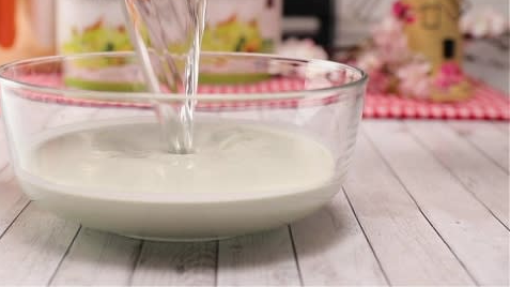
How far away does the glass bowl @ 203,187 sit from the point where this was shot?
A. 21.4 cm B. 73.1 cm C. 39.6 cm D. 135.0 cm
B.
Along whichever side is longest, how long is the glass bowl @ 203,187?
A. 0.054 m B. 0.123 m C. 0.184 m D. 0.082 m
C.
